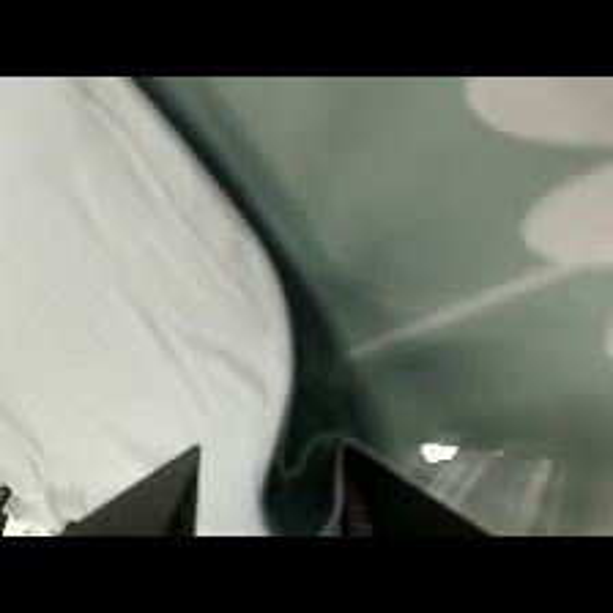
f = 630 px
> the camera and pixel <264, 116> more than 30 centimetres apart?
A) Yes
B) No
B
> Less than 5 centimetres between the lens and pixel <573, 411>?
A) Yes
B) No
B
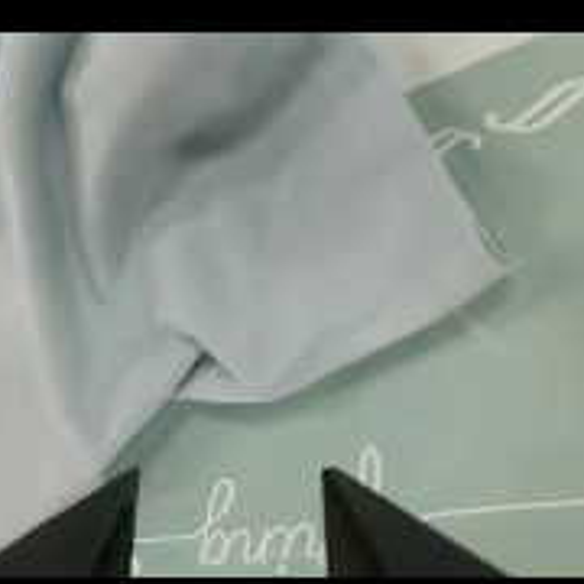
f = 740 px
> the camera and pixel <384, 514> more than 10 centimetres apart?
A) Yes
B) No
A
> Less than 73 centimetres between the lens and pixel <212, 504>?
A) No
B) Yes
B
